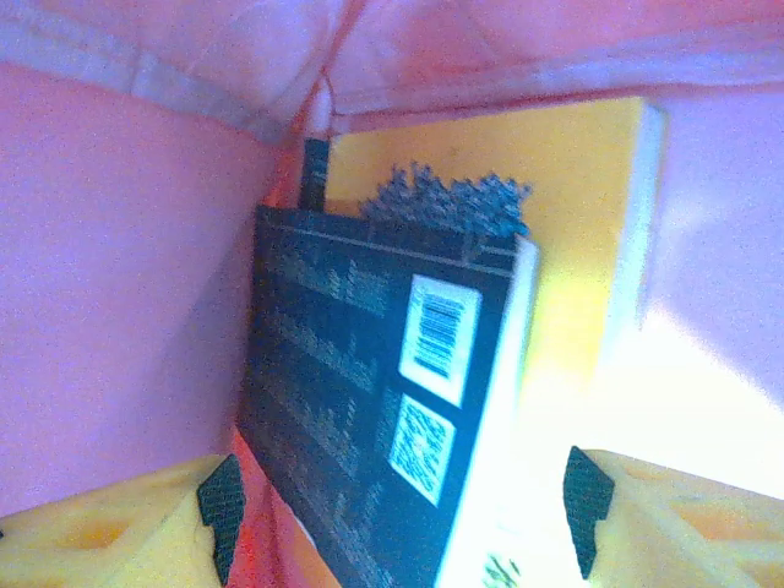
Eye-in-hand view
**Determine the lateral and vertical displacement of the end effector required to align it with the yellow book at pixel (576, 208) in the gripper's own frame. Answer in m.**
0.042 m to the right and 0.040 m up

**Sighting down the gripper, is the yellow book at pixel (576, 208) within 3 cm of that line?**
no

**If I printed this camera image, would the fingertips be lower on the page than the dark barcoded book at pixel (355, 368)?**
yes

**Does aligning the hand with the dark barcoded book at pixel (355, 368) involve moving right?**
no

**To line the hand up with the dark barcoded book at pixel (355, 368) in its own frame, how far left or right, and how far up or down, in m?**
0.015 m to the left and 0.029 m down

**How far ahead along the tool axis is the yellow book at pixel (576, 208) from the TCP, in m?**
0.046 m

